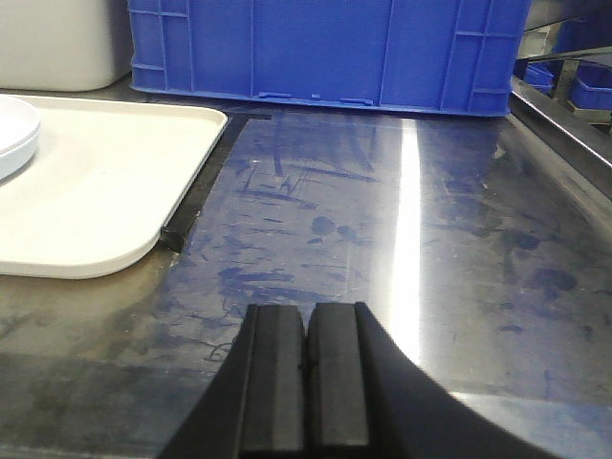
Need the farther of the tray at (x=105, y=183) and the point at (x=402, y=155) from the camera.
The point at (x=402, y=155) is deeper.
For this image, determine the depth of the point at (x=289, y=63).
Depth: 49.5 centimeters.
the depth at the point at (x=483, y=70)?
48.0 centimeters, roughly.
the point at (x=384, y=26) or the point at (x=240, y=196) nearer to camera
The point at (x=240, y=196) is nearer.
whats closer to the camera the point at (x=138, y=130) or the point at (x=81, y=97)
Going with the point at (x=138, y=130).
